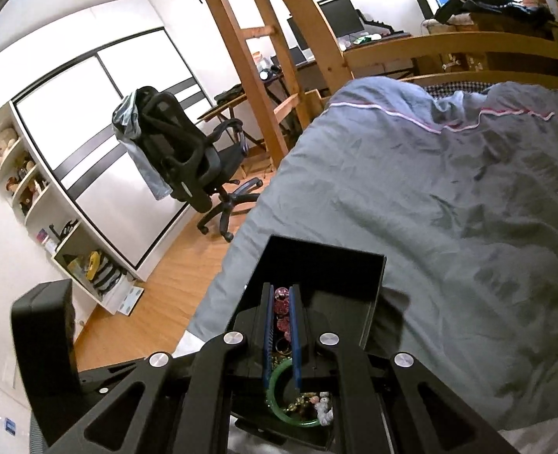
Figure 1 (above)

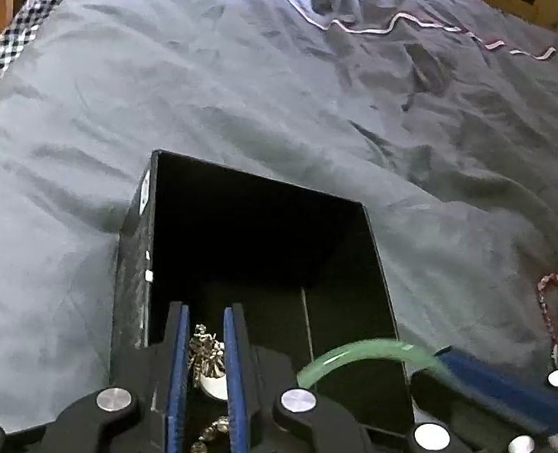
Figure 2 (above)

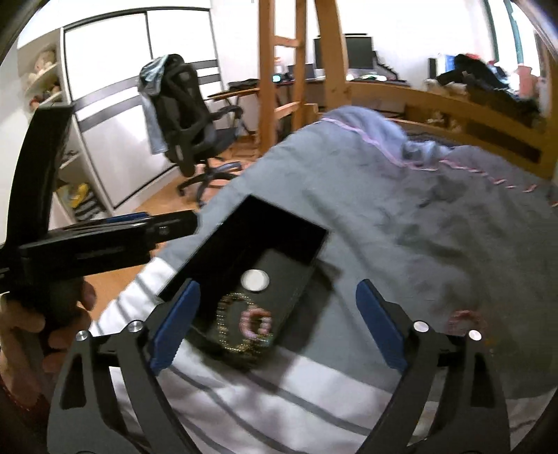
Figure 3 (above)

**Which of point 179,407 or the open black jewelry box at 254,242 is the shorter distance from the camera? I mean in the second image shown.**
point 179,407

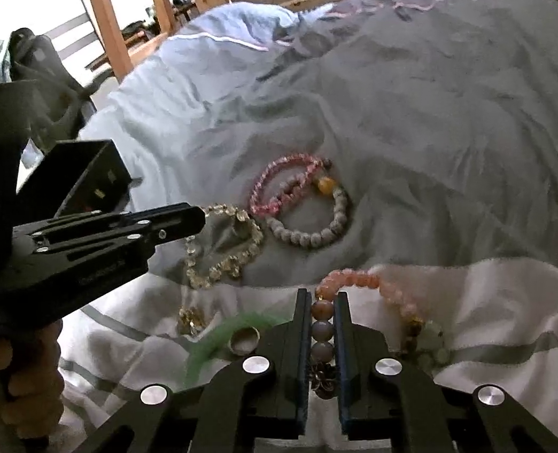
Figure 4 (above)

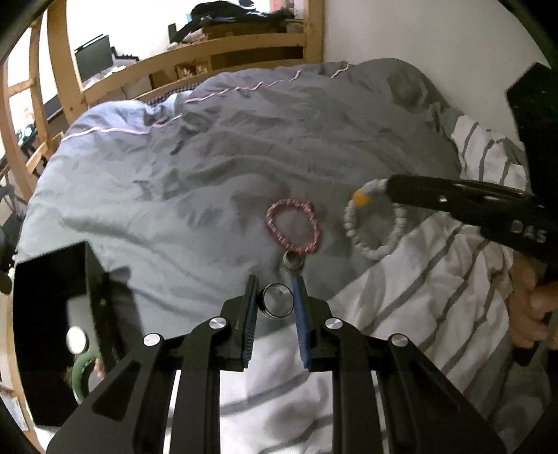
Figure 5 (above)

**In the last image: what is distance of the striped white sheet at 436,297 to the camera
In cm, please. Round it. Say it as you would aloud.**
eighteen centimetres

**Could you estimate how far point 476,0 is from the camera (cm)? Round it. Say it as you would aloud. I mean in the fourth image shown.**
thirty-nine centimetres

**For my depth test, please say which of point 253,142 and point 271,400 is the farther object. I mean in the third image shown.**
point 253,142

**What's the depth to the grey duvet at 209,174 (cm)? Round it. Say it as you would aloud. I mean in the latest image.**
twenty-eight centimetres

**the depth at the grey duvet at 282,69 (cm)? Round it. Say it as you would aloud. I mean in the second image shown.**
thirty-six centimetres

